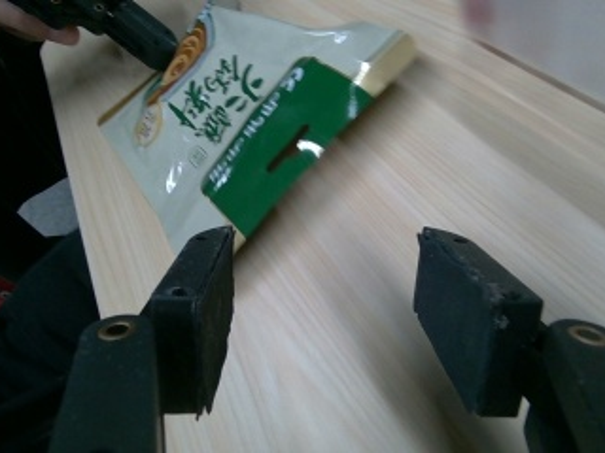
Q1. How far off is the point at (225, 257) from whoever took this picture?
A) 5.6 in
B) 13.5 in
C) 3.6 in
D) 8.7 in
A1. C)

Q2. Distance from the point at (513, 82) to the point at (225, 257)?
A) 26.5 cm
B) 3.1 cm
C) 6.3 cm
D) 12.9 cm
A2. D)

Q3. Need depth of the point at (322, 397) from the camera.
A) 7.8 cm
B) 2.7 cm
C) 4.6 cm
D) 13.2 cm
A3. D)

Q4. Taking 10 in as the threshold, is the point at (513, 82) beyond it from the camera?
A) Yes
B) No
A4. B)

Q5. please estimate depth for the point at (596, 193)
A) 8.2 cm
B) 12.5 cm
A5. B)

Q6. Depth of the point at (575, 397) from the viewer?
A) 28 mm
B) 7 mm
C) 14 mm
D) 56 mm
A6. D)

